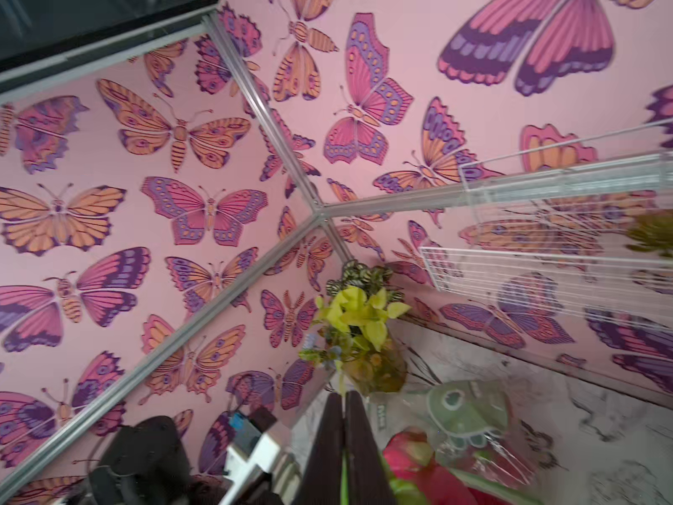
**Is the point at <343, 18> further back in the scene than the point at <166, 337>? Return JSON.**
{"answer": false}

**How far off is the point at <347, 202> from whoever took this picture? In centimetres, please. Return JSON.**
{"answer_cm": 76.9}

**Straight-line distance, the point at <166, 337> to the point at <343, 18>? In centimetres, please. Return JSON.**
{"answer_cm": 75.2}

